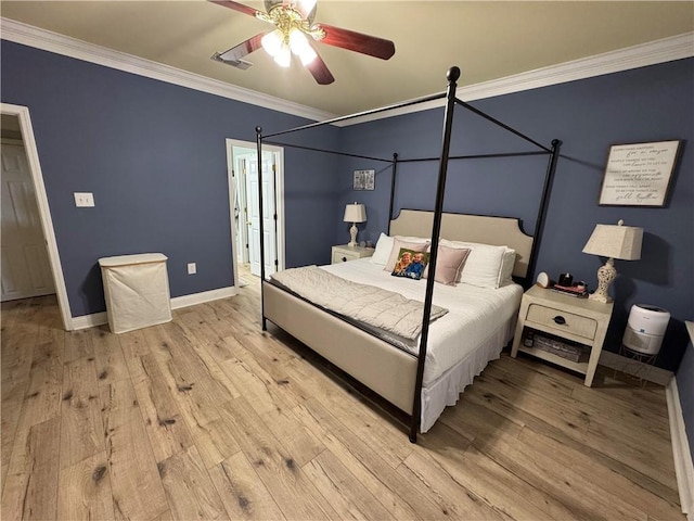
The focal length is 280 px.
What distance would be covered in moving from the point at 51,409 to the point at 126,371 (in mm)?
427

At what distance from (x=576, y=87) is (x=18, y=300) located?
6311 mm

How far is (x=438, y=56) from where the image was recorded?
229cm

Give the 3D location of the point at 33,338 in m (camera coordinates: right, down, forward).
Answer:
(-2.86, 0.71, 2.52)

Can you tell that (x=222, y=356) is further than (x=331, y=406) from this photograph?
Yes

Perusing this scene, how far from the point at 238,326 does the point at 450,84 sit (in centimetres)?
275

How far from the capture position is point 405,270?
2.76 metres

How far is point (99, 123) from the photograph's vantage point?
8.38 feet

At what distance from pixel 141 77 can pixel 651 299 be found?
192 inches

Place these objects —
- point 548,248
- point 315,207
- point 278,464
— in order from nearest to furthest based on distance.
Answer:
point 278,464, point 548,248, point 315,207

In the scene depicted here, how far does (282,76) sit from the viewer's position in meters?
2.85

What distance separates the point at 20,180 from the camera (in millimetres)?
3320

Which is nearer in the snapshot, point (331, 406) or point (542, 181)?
point (331, 406)

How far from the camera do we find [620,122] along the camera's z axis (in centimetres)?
219

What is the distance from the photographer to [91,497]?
126cm

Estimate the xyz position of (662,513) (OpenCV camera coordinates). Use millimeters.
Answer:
(1436, 1154, 1261)

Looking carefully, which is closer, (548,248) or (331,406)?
(331,406)

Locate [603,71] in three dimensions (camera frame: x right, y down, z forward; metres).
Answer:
(2.05, -1.51, 2.21)

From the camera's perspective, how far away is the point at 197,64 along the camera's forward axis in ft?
8.79

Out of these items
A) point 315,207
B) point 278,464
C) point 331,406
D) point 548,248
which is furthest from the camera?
point 315,207

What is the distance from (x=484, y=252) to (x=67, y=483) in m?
3.10

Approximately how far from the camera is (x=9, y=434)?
5.08 ft

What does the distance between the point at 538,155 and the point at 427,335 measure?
2227 millimetres
